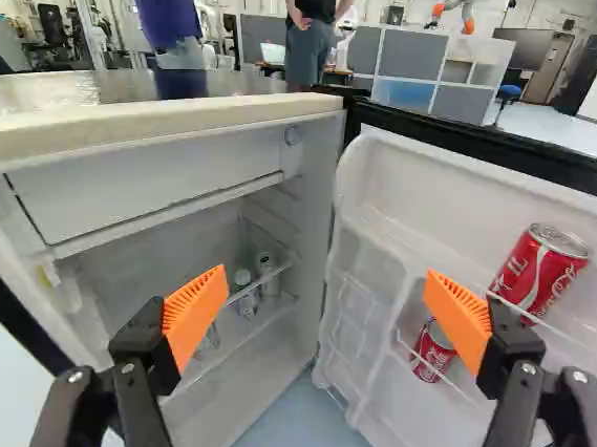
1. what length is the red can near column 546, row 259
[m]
0.085m
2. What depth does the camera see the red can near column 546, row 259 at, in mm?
230mm
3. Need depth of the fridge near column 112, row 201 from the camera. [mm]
294mm
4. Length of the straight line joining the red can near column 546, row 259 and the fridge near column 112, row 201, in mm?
465mm
